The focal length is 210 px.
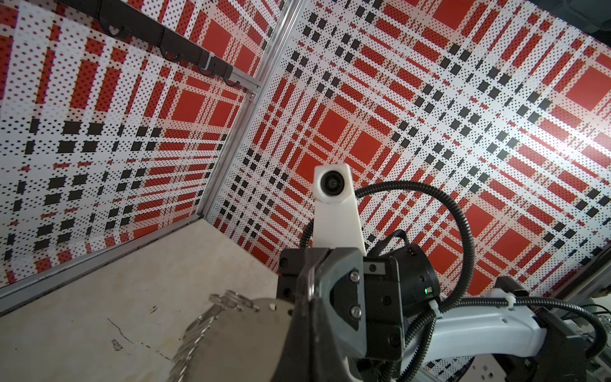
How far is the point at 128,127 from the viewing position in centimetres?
40.4

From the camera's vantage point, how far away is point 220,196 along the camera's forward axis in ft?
2.561

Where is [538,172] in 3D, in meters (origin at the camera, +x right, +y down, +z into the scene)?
(0.590, -0.040, 0.554)

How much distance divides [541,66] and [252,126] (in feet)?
2.530

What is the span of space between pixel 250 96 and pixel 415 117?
47.7 centimetres

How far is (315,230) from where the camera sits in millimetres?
206

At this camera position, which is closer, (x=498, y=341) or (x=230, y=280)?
(x=498, y=341)

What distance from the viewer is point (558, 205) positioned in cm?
55.8

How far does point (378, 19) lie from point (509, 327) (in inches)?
25.90

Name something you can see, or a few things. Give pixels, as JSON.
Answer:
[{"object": "keyring", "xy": [240, 299]}]

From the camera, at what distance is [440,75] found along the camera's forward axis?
0.561m

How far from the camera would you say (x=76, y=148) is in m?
0.352

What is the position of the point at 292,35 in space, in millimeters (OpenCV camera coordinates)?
(-52, -416, 624)

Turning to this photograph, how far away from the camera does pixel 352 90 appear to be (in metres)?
0.616

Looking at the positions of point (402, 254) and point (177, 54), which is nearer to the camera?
point (402, 254)

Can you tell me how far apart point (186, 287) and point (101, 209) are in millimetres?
242

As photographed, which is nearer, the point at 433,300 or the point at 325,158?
the point at 433,300

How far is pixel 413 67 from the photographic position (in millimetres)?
571
